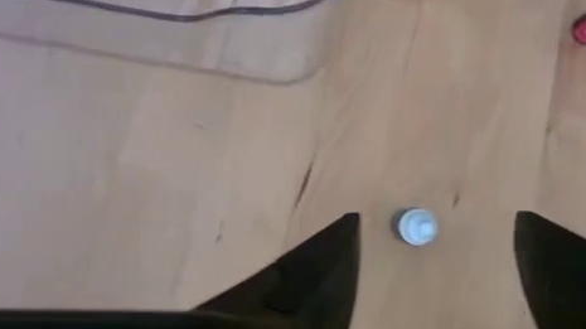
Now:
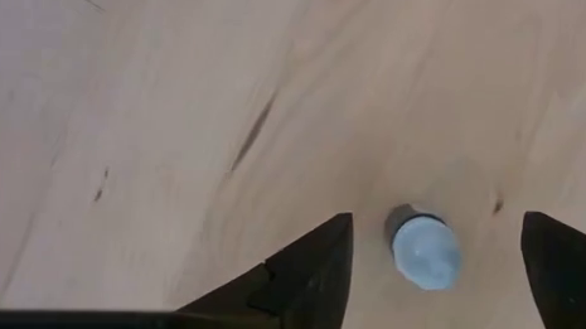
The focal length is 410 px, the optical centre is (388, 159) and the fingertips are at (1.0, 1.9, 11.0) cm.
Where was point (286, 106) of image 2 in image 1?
[320, 165]
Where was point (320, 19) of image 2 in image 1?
[330, 112]
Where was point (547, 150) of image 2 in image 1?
[477, 161]
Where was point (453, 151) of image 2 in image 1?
[422, 171]
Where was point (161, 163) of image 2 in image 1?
[252, 212]
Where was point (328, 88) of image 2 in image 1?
[342, 150]
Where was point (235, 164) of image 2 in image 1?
[296, 203]
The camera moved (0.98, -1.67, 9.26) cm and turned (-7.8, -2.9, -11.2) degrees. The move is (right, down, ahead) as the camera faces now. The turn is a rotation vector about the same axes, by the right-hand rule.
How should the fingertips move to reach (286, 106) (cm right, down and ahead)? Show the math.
In image 1: (320, 165)
Lens distortion: small
Without the rotation = (320, 165) rotated by (7.8, 2.9, 11.2) degrees = (346, 98)
Shift in x = 346 - 286 = 60 px
Pixels from centre = 346 - 388 = -42 px
Depth = (focal length * move right - pixels from centre * move ahead) / shift = (410 * 0.98 - (-42) * 9.26) / 60 = (401.8 - (-388.92)) / 60 = 790.72 / 60 = 13.2 cm
Right of the camera = (x - centre x) * depth / focal length = (286 - 388) * 13.2 / 410 = -3.3 cm
Down from the camera = (y - centre y) * depth / focal length = (106 - 159) * 13.2 / 410 = -1.7 cm
Offset = (right, down, depth) - fingertips = (-3.3, -1.7, 13.2) - (1.0, 1.9, 11.0) = (-4.3, -3.6, 2.2) cm
Between the fingers? no
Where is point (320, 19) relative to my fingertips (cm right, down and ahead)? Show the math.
In image 1: (330, 112)
Lens distortion: small
Without the rotation = (330, 112) rotated by (7.8, 2.9, 11.2) degrees = (366, 46)
Shift in x = 366 - 320 = 46 px
Pixels from centre = 366 - 388 = -22 px
Depth = (focal length * move right - pixels from centre * move ahead) / shift = (410 * 0.98 - (-22) * 9.26) / 46 = (401.8 - (-203.72)) / 46 = 605.52 / 46 = 13.2 cm
Right of the camera = (x - centre x) * depth / focal length = (320 - 388) * 13.2 / 410 = -2.2 cm
Down from the camera = (y - centre y) * depth / focal length = (19 - 159) * 13.2 / 410 = -4.5 cm
Offset = (right, down, depth) - fingertips = (-2.2, -4.5, 13.2) - (1.0, 1.9, 11.0) = (-3.2, -6.4, 2.2) cm
Between the fingers? no
